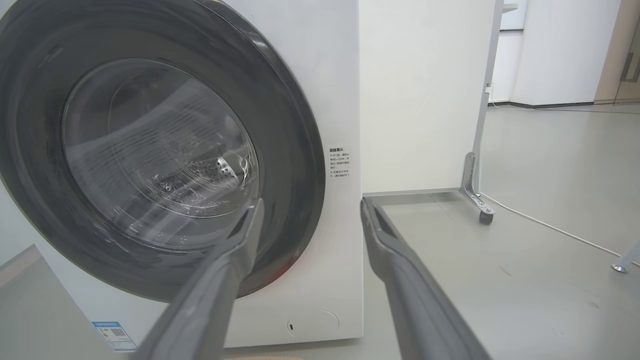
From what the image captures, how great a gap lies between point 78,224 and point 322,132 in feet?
1.407

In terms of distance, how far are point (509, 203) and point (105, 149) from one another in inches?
53.36

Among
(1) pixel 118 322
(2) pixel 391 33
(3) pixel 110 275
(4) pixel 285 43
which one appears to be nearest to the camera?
(4) pixel 285 43

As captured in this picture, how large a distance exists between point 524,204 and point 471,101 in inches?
20.42

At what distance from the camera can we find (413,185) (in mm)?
1048

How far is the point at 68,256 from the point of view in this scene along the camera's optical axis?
1.320 feet

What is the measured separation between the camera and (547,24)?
2.568m

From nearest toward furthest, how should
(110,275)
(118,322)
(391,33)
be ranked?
(110,275), (118,322), (391,33)

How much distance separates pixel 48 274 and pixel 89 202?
2.976 feet

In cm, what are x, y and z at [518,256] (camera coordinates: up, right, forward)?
(-18.6, 64.6, 78.6)

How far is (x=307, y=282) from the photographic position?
1.642 ft

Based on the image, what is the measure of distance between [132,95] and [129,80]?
0.91 inches

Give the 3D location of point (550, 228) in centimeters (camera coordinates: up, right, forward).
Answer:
(-10.8, 85.9, 89.1)

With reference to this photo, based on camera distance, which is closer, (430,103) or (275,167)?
(275,167)

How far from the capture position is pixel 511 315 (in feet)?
2.005

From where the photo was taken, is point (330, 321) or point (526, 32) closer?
point (330, 321)

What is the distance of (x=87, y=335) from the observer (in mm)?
657

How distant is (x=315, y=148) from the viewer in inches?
13.76

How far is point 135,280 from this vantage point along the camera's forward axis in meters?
0.430

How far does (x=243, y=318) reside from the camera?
534 mm

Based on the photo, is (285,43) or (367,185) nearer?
(285,43)

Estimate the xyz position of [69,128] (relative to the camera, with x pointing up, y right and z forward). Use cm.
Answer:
(10.5, -37.2, 35.0)

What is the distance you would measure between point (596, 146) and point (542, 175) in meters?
0.778
